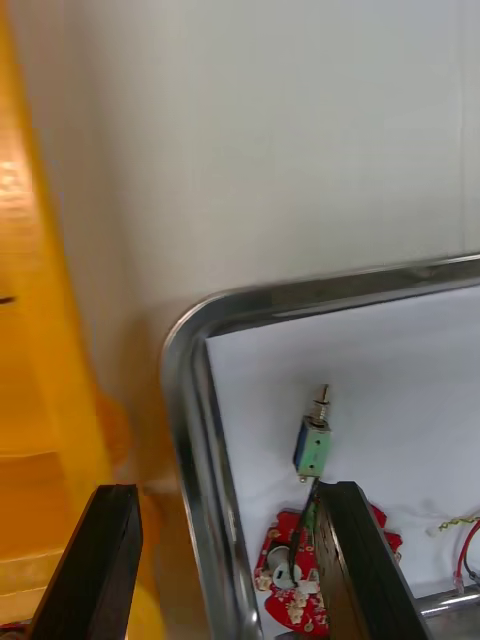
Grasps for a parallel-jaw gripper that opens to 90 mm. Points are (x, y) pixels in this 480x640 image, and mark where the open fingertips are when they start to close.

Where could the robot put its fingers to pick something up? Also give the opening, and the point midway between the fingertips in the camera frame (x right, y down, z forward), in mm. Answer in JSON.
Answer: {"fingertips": [[279, 434], [341, 441]], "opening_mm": 37, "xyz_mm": [46, 73, 224]}

